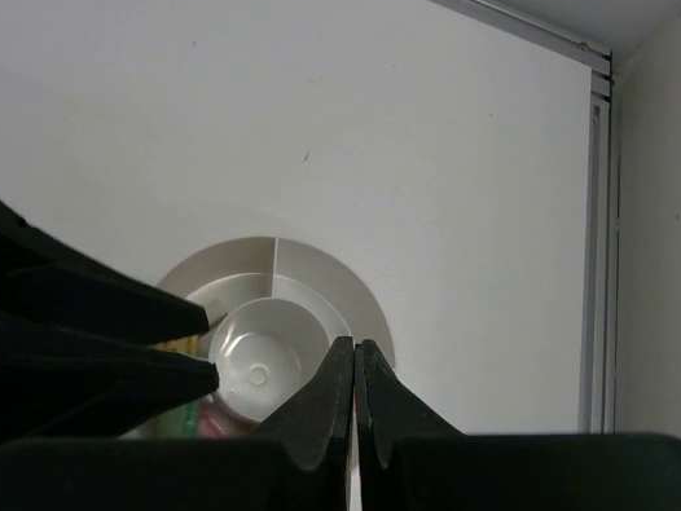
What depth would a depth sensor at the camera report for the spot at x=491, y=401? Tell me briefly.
From where the picture was taken, the spot at x=491, y=401 is about 395 mm away.

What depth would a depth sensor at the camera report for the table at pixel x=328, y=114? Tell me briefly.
From where the picture was taken, the table at pixel x=328, y=114 is about 445 mm away.

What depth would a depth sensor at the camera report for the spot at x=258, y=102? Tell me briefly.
From where the picture was taken, the spot at x=258, y=102 is about 432 mm away.

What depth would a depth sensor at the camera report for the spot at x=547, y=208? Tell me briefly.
From where the picture was taken, the spot at x=547, y=208 is about 470 mm away.

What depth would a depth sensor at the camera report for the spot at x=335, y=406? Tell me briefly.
From where the picture was taken, the spot at x=335, y=406 is about 91 mm away.

